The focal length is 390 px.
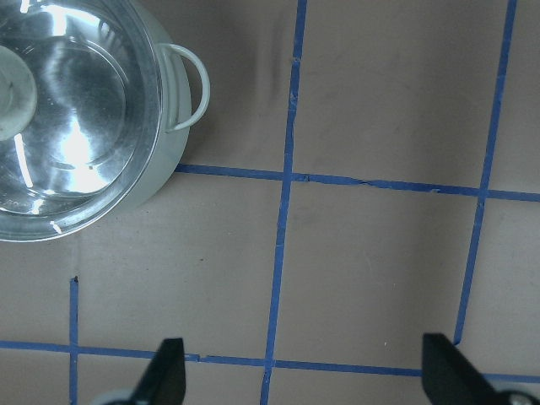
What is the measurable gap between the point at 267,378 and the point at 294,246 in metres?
0.18

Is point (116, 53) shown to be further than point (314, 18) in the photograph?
No

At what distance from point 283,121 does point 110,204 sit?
21.6 centimetres

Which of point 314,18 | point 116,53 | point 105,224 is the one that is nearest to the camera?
point 116,53

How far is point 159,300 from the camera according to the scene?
1.585 ft

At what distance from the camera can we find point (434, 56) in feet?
1.45

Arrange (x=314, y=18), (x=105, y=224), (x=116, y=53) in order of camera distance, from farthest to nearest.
(x=105, y=224), (x=314, y=18), (x=116, y=53)

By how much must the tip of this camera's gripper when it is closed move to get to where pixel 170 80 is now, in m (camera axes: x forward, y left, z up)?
(0.168, 0.096, 0.160)

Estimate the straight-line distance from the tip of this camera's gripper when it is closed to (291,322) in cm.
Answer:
34.3

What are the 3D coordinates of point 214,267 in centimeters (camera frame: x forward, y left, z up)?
(47.8, 6.9, -8.0)

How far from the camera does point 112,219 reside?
0.47 meters

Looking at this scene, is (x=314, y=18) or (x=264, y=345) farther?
(x=264, y=345)

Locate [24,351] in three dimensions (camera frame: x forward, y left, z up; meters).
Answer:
(0.491, 0.312, -0.188)

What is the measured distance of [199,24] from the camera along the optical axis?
43.3cm

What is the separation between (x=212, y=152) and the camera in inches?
17.95

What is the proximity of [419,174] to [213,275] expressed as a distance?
0.901 feet

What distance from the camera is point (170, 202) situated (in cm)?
46.4

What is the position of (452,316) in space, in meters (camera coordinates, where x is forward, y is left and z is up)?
(0.493, -0.227, -0.144)

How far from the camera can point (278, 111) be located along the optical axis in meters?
0.45

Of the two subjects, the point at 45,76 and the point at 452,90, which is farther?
the point at 452,90

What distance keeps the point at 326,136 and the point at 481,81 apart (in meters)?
0.19

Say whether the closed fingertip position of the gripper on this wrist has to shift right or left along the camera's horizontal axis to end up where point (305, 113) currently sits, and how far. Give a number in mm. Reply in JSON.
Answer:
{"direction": "right", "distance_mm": 27}

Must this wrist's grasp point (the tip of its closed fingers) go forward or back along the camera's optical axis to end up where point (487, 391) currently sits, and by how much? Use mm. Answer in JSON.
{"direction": "back", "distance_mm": 51}

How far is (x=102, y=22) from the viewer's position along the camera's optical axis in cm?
37.0

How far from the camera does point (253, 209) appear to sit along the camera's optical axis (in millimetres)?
467

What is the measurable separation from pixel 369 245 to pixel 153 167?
271mm

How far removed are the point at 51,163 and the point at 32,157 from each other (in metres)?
0.02
